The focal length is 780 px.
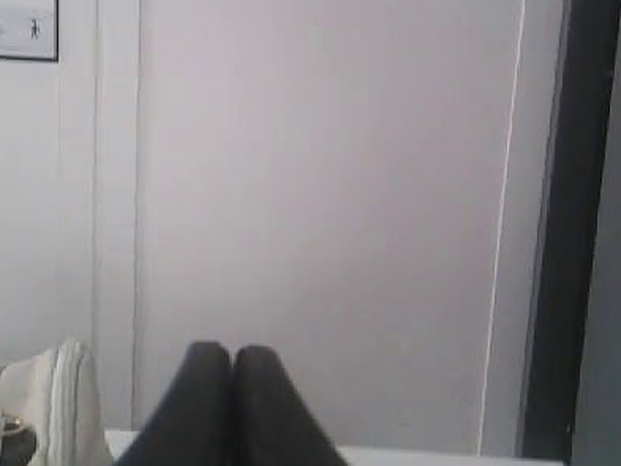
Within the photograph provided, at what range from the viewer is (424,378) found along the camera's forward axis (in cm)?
116.0

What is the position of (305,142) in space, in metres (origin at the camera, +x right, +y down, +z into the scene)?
(-0.007, -0.126, 1.091)

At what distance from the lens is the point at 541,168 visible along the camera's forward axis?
1.097 meters

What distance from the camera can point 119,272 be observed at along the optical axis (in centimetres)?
113.2

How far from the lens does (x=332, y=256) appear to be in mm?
1124

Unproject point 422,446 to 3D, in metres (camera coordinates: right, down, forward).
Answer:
(0.161, 0.311, 1.184)

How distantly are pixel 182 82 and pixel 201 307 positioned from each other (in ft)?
1.078

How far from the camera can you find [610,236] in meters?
1.009

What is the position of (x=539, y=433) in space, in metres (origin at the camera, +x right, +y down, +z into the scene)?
(0.311, 0.274, 1.131)

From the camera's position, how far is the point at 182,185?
3.624 ft

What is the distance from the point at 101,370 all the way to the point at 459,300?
0.535 metres

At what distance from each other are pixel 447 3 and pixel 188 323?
0.578 m

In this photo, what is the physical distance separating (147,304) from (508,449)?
0.561 meters

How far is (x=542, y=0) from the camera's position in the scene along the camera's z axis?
3.474 feet

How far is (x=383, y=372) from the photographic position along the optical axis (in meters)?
1.160

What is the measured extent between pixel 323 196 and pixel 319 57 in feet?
0.636

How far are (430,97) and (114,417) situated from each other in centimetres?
66.4

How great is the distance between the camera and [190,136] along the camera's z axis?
109.0 centimetres
